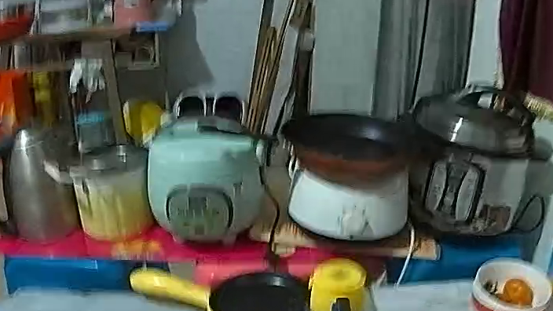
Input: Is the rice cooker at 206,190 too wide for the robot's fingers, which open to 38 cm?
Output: No.
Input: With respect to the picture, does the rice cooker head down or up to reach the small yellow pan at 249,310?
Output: down
